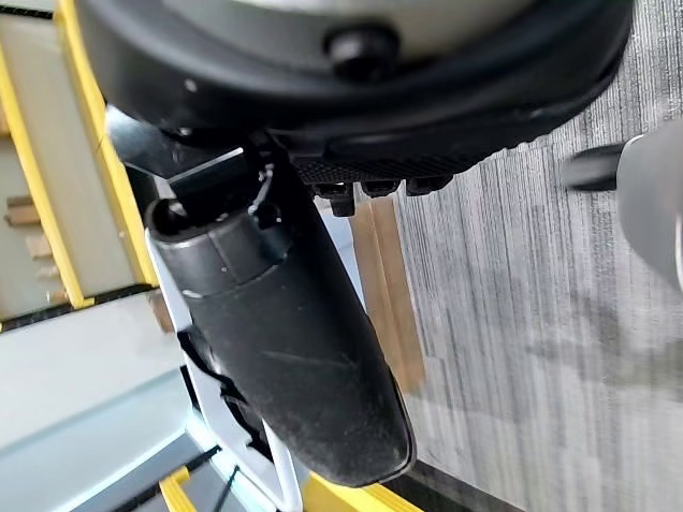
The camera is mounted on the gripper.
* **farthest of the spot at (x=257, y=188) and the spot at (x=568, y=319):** the spot at (x=568, y=319)
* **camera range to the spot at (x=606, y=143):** 49.8cm
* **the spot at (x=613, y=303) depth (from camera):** 54.0cm
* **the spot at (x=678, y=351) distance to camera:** 49.3cm
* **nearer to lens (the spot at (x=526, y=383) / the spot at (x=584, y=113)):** the spot at (x=584, y=113)
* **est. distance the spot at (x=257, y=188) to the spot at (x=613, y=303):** 67.6cm
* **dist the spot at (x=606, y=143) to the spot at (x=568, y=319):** 30.1cm
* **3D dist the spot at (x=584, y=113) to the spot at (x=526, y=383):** 51.3cm
